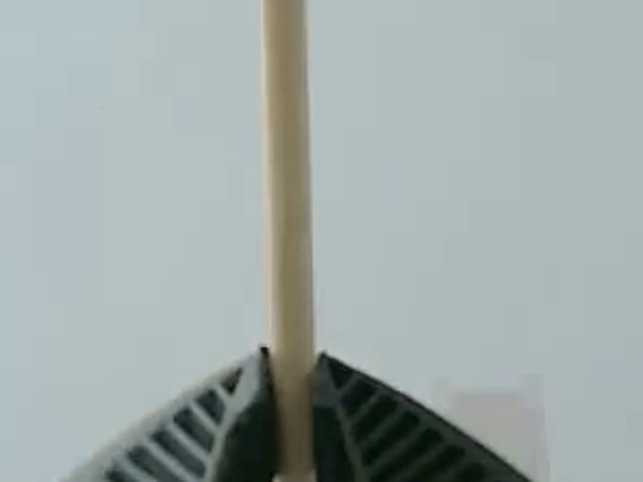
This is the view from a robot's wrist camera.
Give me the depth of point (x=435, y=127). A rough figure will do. 0.47 m
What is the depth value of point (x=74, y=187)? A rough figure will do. 0.47 m
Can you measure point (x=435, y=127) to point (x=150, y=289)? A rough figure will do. 0.16 m
